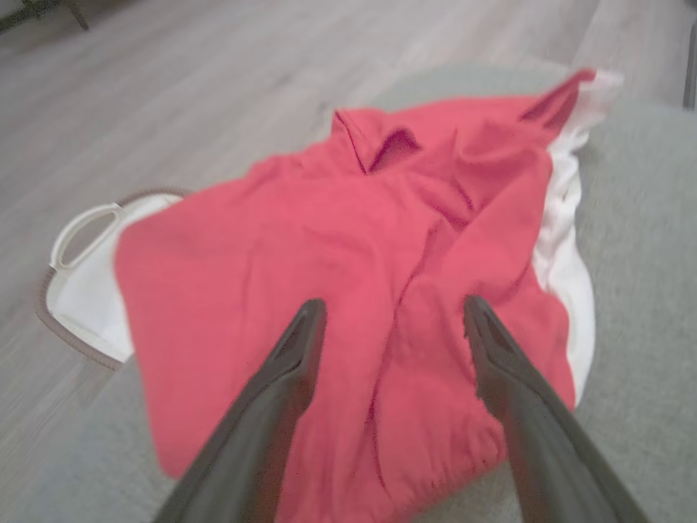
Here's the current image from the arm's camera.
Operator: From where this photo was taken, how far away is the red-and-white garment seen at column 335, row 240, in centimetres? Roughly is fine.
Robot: about 16 centimetres
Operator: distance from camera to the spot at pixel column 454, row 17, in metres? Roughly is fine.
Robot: about 1.11 metres
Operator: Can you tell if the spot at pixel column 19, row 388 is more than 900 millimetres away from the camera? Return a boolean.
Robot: false
